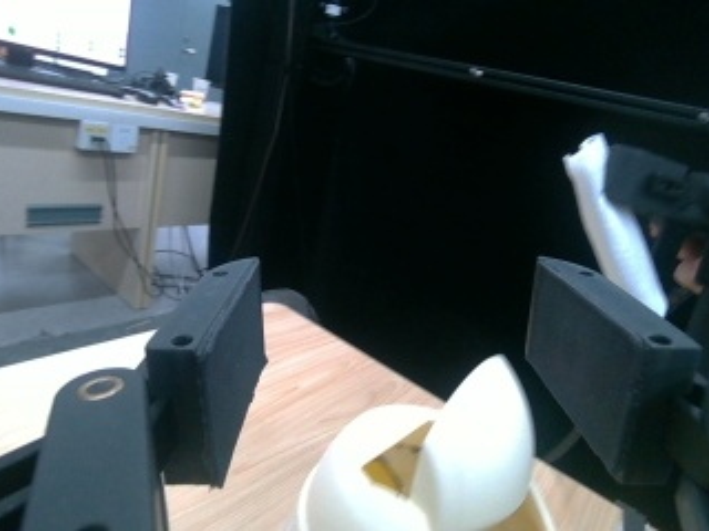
How far does the tilted swing lid at (473, 454) lie from the point of view of this shot?
[a] 190 mm [b] 331 mm
a
ok so the surface at (357, 363) and the surface at (286, 417), which one is further away from the camera in this shot
[a] the surface at (357, 363) [b] the surface at (286, 417)
a
Need depth of the surface at (32, 193) from the camera.
[a] 716 mm [b] 1343 mm
b
For the log: distance between the tilted swing lid at (473, 454) and the surface at (32, 193)?
[a] 1528 mm [b] 385 mm [c] 194 mm [d] 767 mm
a
Along the viewing direction, how far away is the surface at (348, 58)?
[a] 1463 mm [b] 685 mm
a
